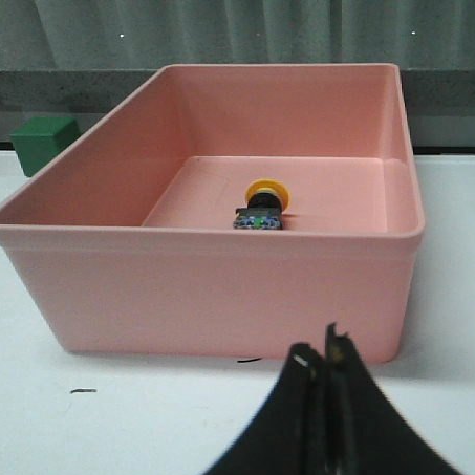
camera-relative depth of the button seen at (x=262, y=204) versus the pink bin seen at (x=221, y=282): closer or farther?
farther
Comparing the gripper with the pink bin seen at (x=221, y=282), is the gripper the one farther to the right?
yes
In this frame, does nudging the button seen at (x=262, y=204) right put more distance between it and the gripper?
no
